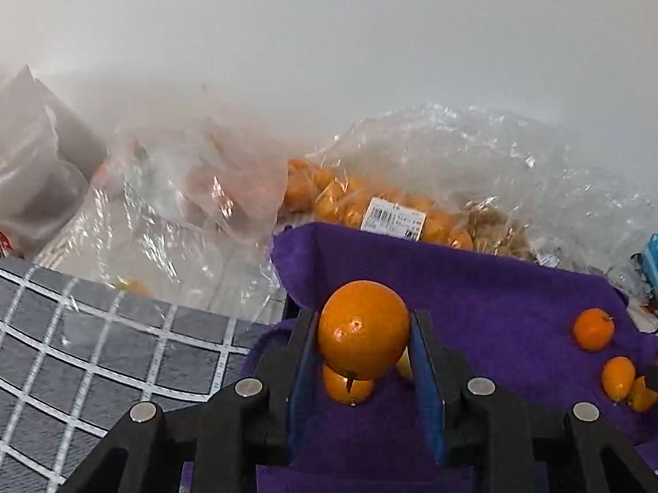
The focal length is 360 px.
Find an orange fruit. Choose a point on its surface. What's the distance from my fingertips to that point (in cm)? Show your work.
Where the fingertips would meet: pixel (363, 322), depth: about 13.1 cm
Orange fruit: pixel (363, 327), depth: about 10.6 cm
Forward = object depth - fingertip depth = 10.6 - 13.1 = -2.5 cm
Right of the fingertips: about 0.0 cm
Down from the fingertips: about -0.5 cm
Total distance = sqrt(forward^2 + right^2 + down^2) = sqrt((-2.5)^2 + 0.0^2 + (-0.5)^2) = 2.5 cm
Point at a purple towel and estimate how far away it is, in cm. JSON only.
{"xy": [363, 460], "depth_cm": 16.6}
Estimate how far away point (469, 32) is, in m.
0.354
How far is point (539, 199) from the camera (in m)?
0.387
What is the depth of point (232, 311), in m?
0.231
